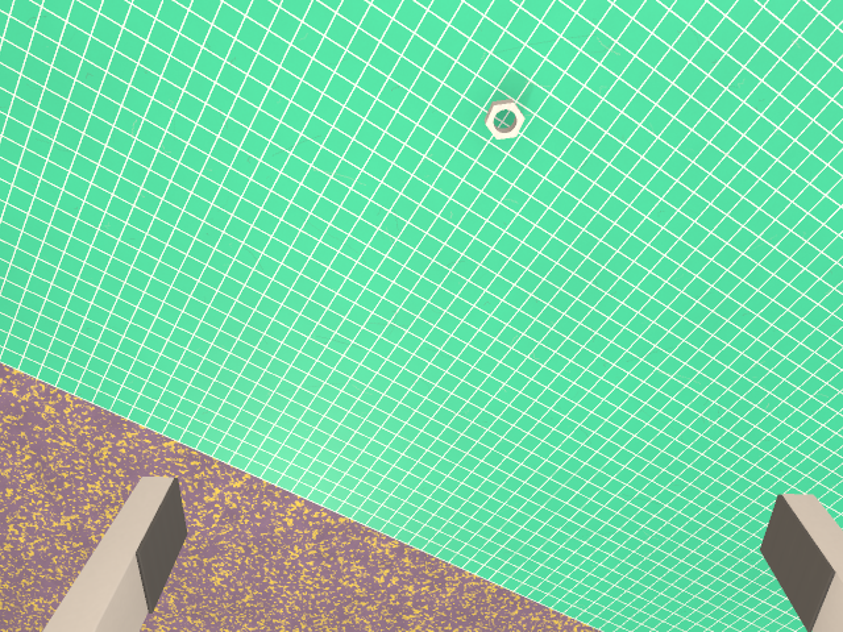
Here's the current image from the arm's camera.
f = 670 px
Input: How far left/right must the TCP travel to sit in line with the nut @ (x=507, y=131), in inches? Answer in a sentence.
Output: The side offset from the fingertips to the nut @ (x=507, y=131) works out to 0.9 in to the right.
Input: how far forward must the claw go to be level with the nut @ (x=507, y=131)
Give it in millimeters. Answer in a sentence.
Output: In the gripper's forward direction, the gap from the tips to the nut @ (x=507, y=131) measures 174 mm.
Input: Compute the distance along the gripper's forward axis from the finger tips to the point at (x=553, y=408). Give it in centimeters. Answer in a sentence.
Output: Looking down the gripper's axis, the fingertips are behind the point at (x=553, y=408) by 18.7 cm.
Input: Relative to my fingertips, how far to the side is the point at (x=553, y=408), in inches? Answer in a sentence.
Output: The horizontal offset in the image from the tool tip to the point at (x=553, y=408) is 2.1 in to the right.
